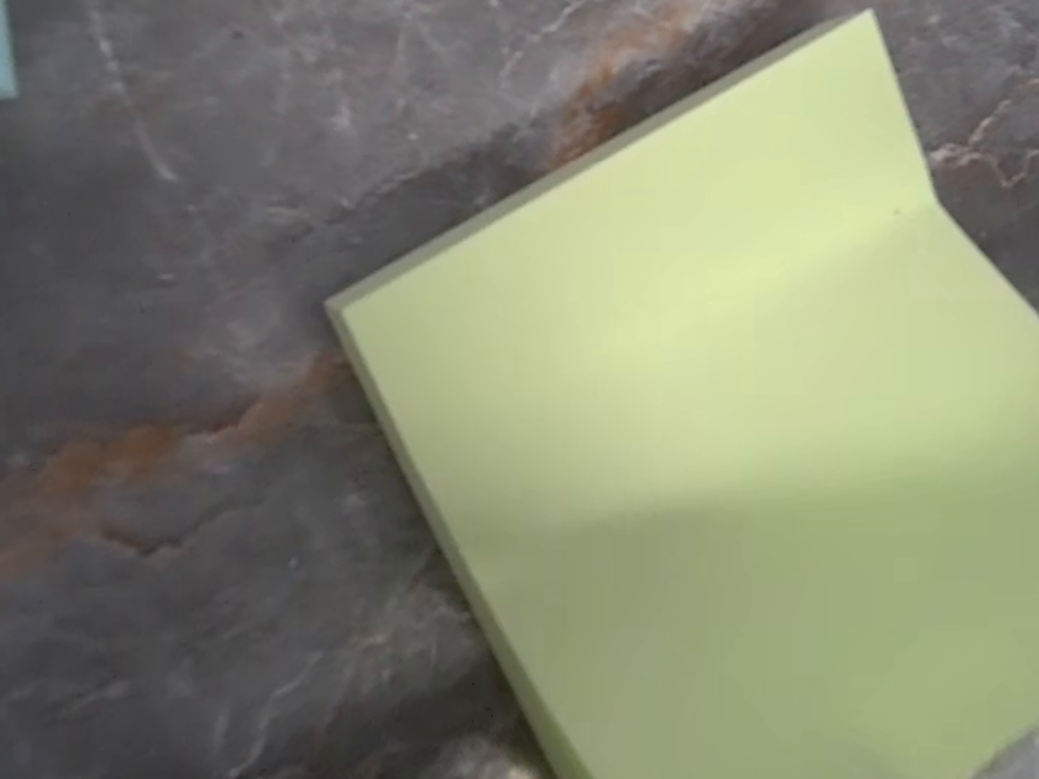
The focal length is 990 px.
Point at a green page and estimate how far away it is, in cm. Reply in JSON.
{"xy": [740, 493], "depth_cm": 11.8}
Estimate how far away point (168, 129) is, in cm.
10.2
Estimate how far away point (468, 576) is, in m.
0.112
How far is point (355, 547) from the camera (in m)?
0.109
